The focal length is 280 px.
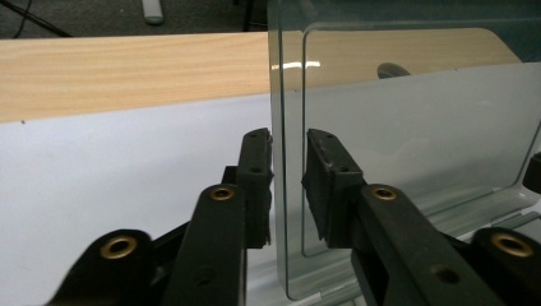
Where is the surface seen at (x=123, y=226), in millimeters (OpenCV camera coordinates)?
(-86, 44, 162)

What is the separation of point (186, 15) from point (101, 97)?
1.131 m

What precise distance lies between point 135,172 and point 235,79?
130 mm

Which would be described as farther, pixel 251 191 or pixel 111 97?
pixel 111 97

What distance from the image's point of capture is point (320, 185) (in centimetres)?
8.6

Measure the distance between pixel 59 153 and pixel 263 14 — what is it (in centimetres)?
133.8

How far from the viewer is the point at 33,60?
22.4 cm

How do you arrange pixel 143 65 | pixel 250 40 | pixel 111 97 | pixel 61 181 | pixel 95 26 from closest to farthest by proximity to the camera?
pixel 61 181 → pixel 111 97 → pixel 143 65 → pixel 250 40 → pixel 95 26

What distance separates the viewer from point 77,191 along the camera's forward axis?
166 millimetres

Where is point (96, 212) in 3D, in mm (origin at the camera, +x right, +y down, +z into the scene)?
(-103, 36, 163)

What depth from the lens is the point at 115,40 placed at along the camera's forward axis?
253 mm

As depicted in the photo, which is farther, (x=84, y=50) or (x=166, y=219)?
(x=84, y=50)

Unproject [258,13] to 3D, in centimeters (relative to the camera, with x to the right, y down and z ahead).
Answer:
(-5.1, -66.9, 132.3)

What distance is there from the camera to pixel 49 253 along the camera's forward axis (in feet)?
0.485

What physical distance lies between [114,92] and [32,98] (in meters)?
0.056

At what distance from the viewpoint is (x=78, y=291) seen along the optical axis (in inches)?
1.92

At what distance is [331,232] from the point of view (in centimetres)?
8.3

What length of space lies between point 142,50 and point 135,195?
15.1 centimetres

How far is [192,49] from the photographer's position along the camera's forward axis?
269 millimetres

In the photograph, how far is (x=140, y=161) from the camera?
184mm

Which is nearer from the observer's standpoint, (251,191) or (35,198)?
(251,191)

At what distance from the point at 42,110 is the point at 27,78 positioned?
0.034m

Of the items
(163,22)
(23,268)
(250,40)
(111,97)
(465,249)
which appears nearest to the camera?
(465,249)
